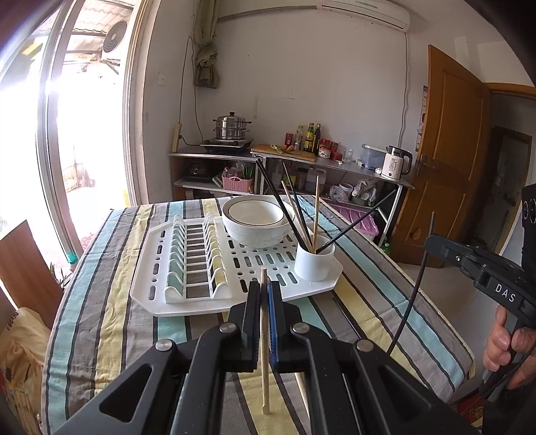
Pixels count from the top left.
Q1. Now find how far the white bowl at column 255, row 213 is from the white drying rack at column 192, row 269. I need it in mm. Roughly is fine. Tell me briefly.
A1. About 188 millimeters.

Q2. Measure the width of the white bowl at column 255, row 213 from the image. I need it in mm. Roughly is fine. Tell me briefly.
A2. The white bowl at column 255, row 213: about 129 millimeters.

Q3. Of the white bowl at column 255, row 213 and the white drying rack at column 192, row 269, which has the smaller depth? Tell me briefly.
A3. The white drying rack.

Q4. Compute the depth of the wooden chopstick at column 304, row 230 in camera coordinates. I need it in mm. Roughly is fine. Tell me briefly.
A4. Estimated at 373 millimeters.

